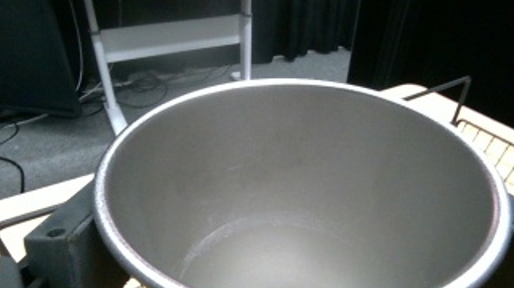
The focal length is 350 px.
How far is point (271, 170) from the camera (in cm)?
12.0
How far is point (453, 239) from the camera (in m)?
0.077
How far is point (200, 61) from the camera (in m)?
2.089
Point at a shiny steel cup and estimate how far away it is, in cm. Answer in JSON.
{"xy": [303, 208], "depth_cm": 12.6}
